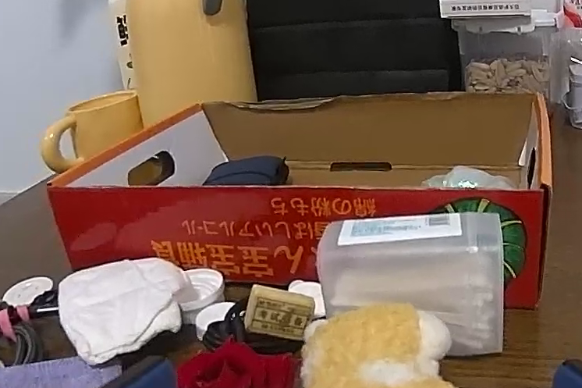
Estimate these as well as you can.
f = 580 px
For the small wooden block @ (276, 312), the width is 3.3 cm.
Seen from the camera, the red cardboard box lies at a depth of 53.5 cm.
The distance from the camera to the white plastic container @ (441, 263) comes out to 25.4 cm.
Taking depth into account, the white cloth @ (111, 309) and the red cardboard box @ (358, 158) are 29.3 cm apart.
